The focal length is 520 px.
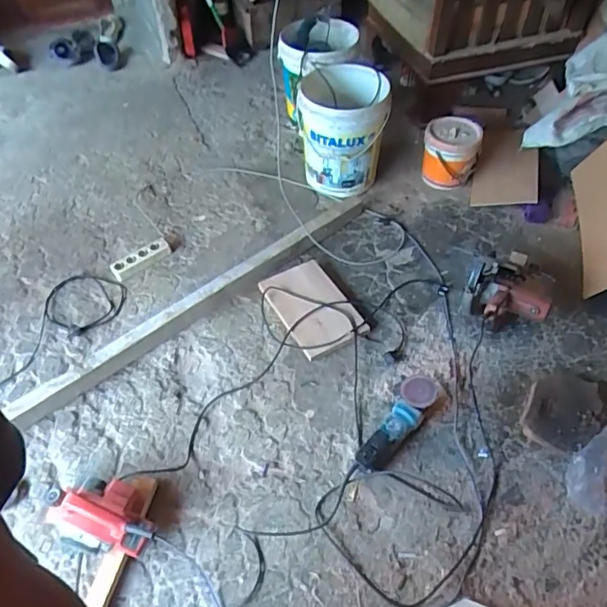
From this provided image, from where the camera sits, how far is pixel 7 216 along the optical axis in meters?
1.86

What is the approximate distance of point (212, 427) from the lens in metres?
1.38

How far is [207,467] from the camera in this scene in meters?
1.31

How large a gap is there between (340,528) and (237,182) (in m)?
1.27

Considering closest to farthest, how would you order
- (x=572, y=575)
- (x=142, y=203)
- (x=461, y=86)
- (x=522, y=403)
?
(x=572, y=575) → (x=522, y=403) → (x=142, y=203) → (x=461, y=86)

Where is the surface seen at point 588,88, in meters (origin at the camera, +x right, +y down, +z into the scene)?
(1.053, -0.792, 1.926)

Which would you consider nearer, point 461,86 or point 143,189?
point 143,189

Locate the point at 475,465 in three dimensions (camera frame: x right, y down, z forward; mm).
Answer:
(423, 399, 1283)

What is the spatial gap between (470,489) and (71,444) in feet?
3.30

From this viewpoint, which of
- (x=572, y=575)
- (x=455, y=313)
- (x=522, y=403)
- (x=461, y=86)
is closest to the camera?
(x=572, y=575)

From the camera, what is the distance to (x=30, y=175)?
1997mm

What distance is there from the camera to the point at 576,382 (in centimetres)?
142.7

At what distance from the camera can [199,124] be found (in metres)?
2.15

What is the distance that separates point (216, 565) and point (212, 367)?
524 millimetres

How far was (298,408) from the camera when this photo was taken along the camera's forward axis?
1399 mm

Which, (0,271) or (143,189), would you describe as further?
(143,189)

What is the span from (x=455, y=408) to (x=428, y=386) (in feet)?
0.43

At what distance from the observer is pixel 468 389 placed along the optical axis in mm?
1396

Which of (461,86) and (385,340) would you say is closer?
(385,340)

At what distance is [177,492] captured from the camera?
1.27m

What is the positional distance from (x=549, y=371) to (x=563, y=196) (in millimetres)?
719

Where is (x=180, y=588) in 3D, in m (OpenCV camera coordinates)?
(-0.268, 0.624, 1.141)

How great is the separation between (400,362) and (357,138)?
0.73m
